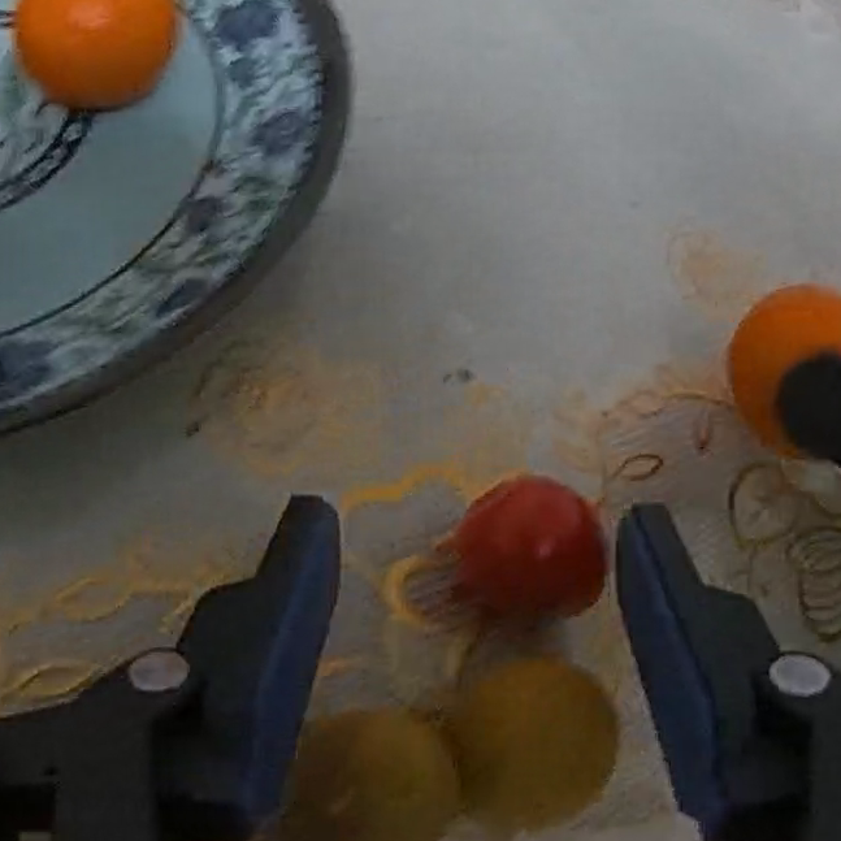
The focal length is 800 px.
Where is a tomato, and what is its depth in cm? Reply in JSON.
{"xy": [530, 551], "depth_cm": 11.8}
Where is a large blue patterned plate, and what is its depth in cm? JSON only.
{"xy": [98, 241], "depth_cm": 13.7}
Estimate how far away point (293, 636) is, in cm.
8.9
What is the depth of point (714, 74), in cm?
25.0
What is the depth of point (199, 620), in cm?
8.8
